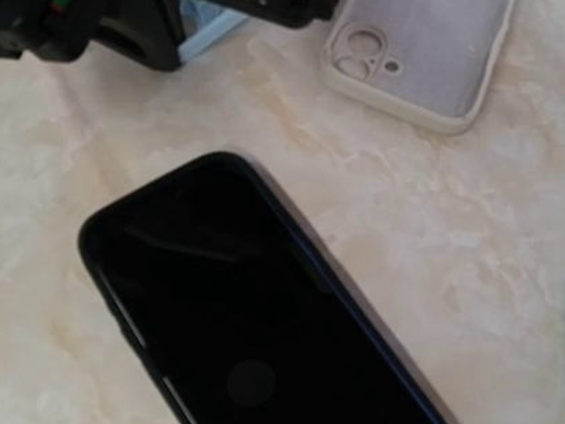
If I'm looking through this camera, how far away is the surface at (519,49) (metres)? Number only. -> 0.330
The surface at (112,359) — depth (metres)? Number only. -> 0.249
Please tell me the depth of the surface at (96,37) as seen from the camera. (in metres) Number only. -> 0.279
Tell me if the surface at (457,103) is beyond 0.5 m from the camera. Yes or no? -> No.
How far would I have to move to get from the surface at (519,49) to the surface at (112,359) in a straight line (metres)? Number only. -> 0.238
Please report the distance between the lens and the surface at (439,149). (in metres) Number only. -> 0.300
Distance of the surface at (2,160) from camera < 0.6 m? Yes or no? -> Yes.
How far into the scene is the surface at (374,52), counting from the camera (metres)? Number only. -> 0.319
